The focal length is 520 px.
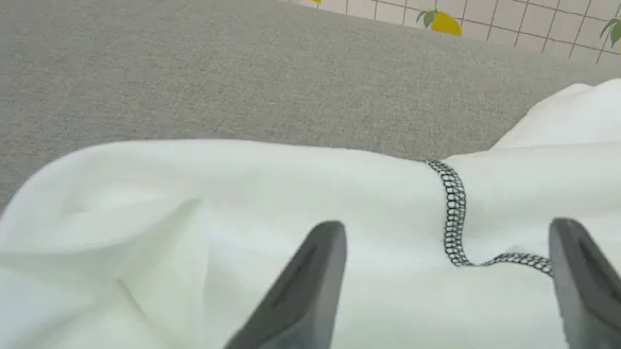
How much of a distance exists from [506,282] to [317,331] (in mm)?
93

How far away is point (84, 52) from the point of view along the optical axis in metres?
0.320

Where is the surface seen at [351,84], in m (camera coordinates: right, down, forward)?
(0.024, -0.051, 0.298)

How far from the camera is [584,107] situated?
27.1cm

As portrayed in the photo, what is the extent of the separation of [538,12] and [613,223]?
0.731 metres

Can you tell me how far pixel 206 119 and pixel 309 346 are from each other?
195 mm

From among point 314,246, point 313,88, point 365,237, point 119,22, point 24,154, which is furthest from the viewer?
point 119,22

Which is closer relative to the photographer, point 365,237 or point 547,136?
point 365,237

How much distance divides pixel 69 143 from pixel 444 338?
0.609 feet

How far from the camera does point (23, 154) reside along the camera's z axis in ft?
0.808

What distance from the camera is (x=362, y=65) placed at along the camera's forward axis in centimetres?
32.1

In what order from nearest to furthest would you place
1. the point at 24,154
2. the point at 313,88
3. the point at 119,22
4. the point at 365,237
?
the point at 365,237
the point at 24,154
the point at 313,88
the point at 119,22

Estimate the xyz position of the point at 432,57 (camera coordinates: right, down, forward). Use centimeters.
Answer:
(8.1, -7.9, 34.0)

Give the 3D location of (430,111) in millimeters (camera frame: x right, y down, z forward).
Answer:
(65, -35, 278)

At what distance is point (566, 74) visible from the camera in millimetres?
337

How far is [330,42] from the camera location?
347mm

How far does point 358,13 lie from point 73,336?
0.840m

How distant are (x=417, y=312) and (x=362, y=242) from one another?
0.039 m

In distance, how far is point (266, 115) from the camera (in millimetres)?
268

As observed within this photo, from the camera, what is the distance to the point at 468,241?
0.611 ft

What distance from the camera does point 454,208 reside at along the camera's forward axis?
0.604 feet

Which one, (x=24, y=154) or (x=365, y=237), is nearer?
(x=365, y=237)

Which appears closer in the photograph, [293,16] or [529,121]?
[529,121]
